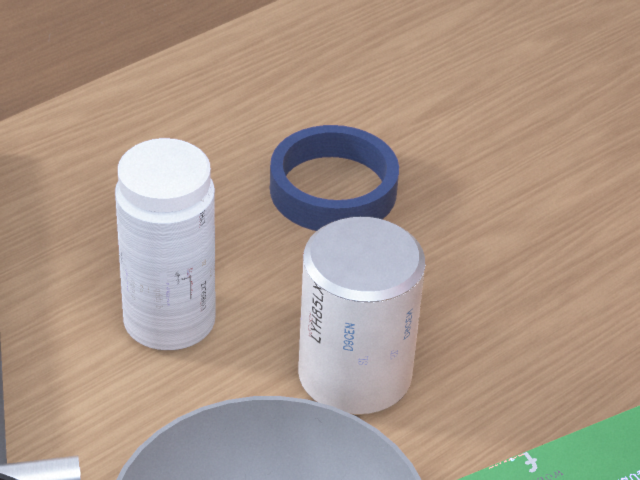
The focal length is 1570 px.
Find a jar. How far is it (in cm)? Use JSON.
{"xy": [166, 243], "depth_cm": 96.2}
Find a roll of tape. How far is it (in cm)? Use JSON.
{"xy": [337, 147], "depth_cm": 118.0}
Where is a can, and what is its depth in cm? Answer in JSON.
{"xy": [360, 314], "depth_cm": 93.3}
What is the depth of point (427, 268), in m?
1.101
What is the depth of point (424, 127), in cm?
121.7
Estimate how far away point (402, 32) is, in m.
1.309
